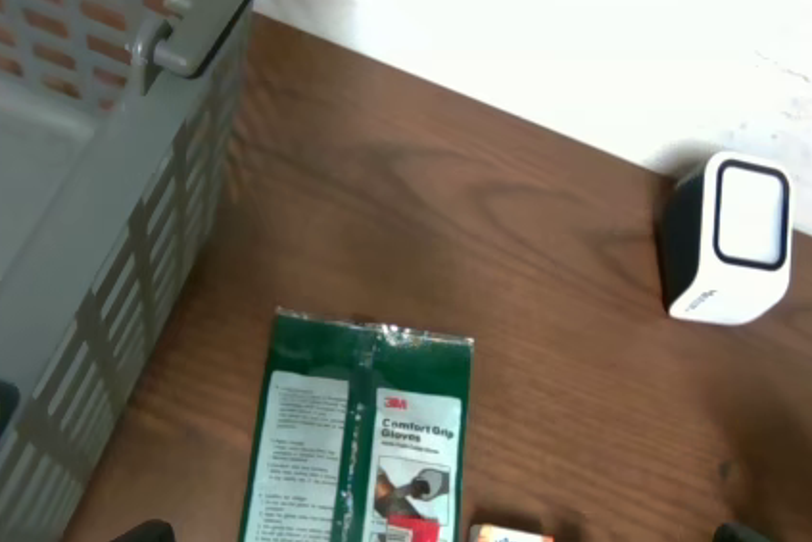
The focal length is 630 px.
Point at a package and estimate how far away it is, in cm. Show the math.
Location: (365, 385)
Edges: (247, 495), (457, 510)
Size in pixels = sqrt((457 - 247)^2 + (510 - 495)^2) = 211 px
Actual size: about 13.3 cm
Depth = focal length * actual size / size in pixels = 630 * 13.3 / 211 = 39.7 cm
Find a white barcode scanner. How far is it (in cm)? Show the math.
Location: (724, 227)
Edges: (724, 152), (724, 323)
Size in pixels = 323 - 152 = 171 px
Actual size: about 14.1 cm
Depth = focal length * actual size / size in pixels = 630 * 14.1 / 171 = 51.9 cm
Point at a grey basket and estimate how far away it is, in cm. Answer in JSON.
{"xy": [29, 104], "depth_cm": 41.0}
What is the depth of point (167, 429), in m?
0.384
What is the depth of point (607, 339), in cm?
50.7
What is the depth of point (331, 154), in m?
0.493
